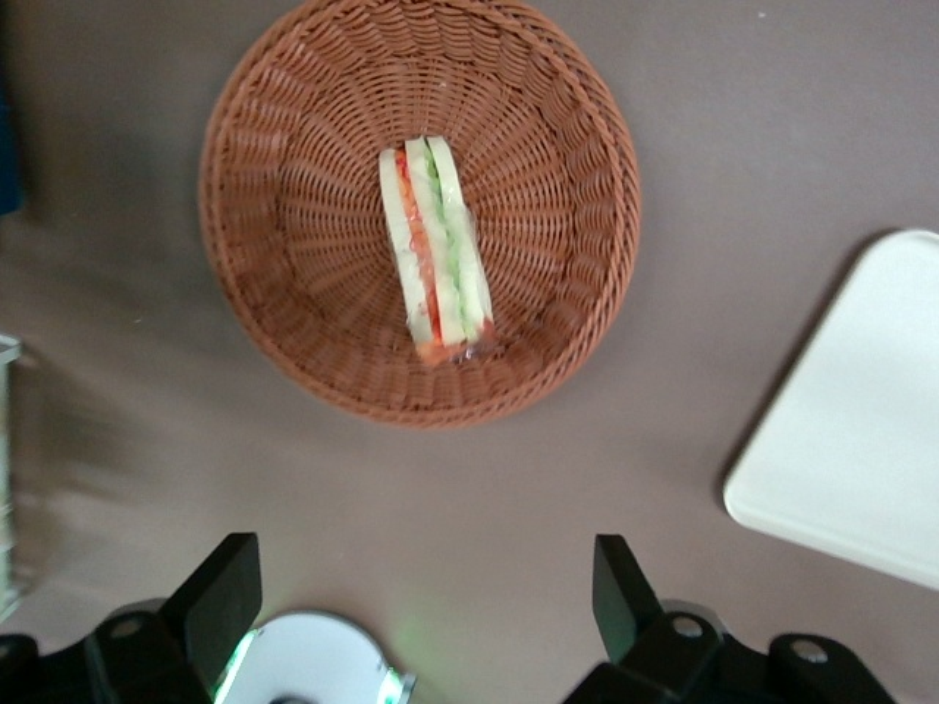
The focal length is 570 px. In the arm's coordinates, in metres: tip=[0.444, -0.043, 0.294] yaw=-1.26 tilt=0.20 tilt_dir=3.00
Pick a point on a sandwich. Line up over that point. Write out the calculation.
Sandwich: at (432, 233)
Spot straight below the gripper: (477, 344)
Gap right in the image ≈ -0.030 m
Gap up in the image ≈ 0.060 m
Image right, in the arm's axes = (cos(yaw), sin(yaw)) = (cos(-1.26), sin(-1.26)) = (0.306, -0.952)
Image up, in the arm's axes = (-sin(yaw), cos(yaw)) = (0.952, 0.306)
Move = gap right × image right + gap up × image up = -0.030 × (0.306, -0.952) + 0.060 × (0.952, 0.306) = (0.048, 0.047) m
Target = tip + move = (0.444, -0.043) + (0.048, 0.047) = (0.492, 0.004) m
Distance to move = √(0.048² + 0.047²) = 0.067 m
Lined up already (within 0.02 m)? 0.067 ≥ 0.02, so no
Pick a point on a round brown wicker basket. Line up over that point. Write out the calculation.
Round brown wicker basket: at (346, 79)
Spot straight below the gripper: (477, 344)
Gap right in the image ≈ -0.096 m
Gap up in the image ≈ 0.155 m
Image right, in the arm's axes = (cos(yaw), sin(yaw)) = (cos(-1.26), sin(-1.26)) = (0.306, -0.952)
Image up, in the arm's axes = (-sin(yaw), cos(yaw)) = (0.952, 0.306)
Move = gap right × image right + gap up × image up = -0.096 × (0.306, -0.952) + 0.155 × (0.952, 0.306) = (0.118, 0.139) m
Target = tip + move = (0.444, -0.043) + (0.118, 0.139) = (0.562, 0.096) m
Distance to move = √(0.118² + 0.139²) = 0.182 m
Lined up already (within 0.02 m)? 0.182 ≥ 0.02, so no
